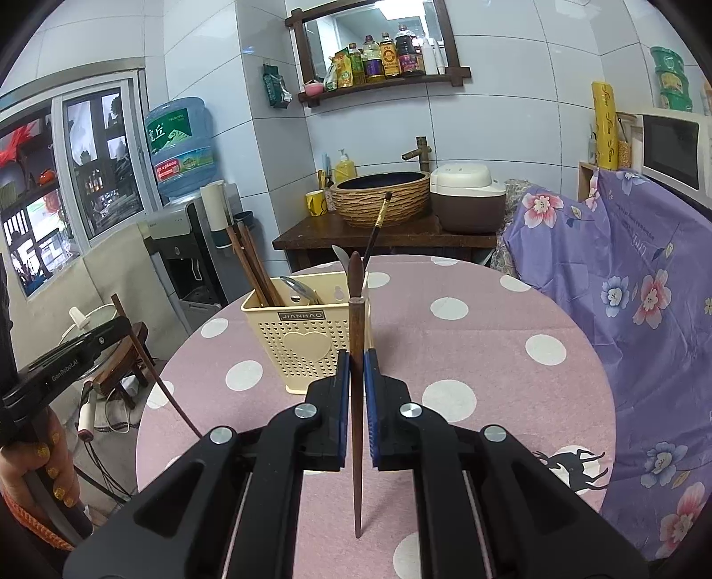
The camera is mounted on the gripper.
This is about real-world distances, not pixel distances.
**Question:** Measure the spot at pixel x=378, y=454 to the spot at pixel x=297, y=240, straight line.
**Answer:** Roughly 97.3 centimetres in a straight line.

**Question:** Measure the spot at pixel x=324, y=481 to the spot at pixel x=123, y=296, straight line.
**Answer:** Roughly 108.9 centimetres in a straight line.

**Question:** Measure the spot at pixel x=200, y=324 to the spot at pixel x=244, y=128, straight line.
**Answer:** Roughly 87.4 centimetres in a straight line.

**Question:** Give the depth of the spot at pixel x=244, y=128 relative to the camera.
**Answer:** It's 86.1 centimetres away.

**Question:** Find which of the spot at pixel x=200, y=324 and the spot at pixel x=487, y=355 lies farther from the camera.
**Answer:** Probably the spot at pixel x=200, y=324.

